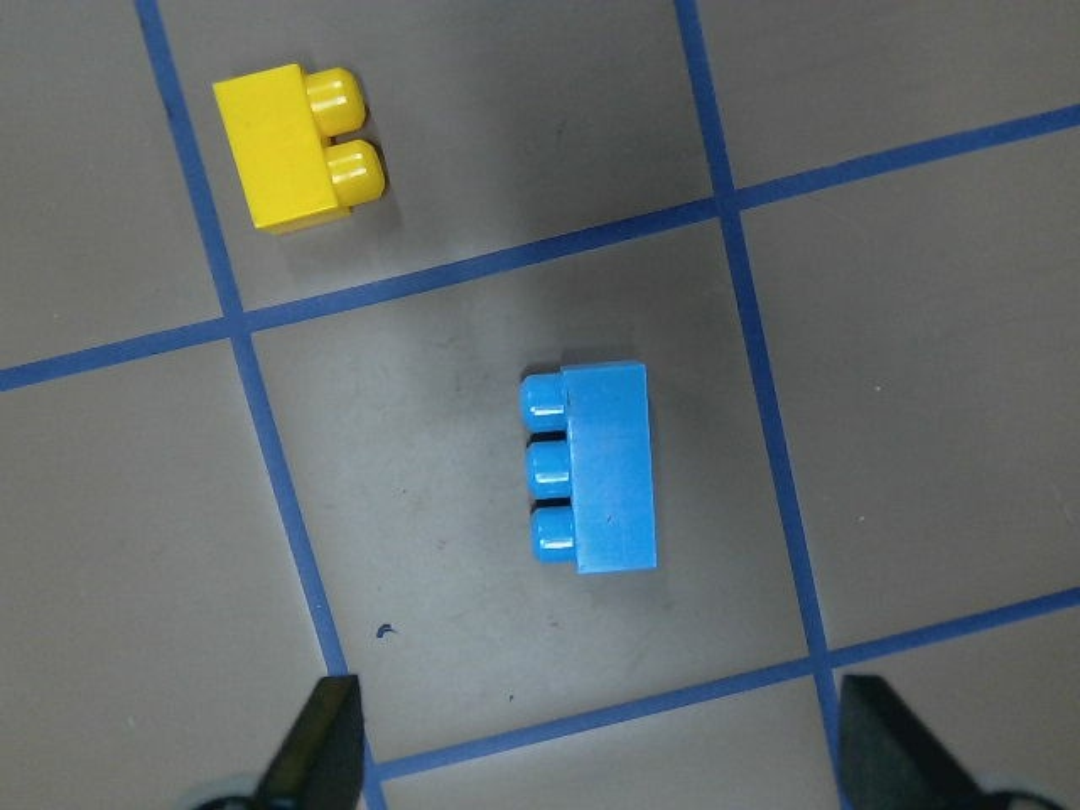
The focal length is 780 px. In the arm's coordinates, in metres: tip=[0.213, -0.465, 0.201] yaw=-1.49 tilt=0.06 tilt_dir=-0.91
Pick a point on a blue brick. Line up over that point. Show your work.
Blue brick: at (598, 468)
Spot straight below the gripper: (553, 496)
Offset right in the image ≈ 0.020 m
Offset up in the image ≈ 0.013 m
Image right, in the arm's axes = (cos(yaw), sin(yaw)) = (cos(-1.49), sin(-1.49)) = (0.081, -0.997)
Image up, in the arm's axes = (-sin(yaw), cos(yaw)) = (0.997, 0.081)
Move = offset right × image right + offset up × image up = 0.020 × (0.081, -0.997) + 0.013 × (0.997, 0.081) = (0.015, -0.019) m
Goal = tip + move = (0.213, -0.465) + (0.015, -0.019) = (0.228, -0.484) m
Length of the move = √(0.015² + (-0.019)²) = 0.024 m
Lined up to begin with (within 0.02 m)? 0.024 ≥ 0.02, so no
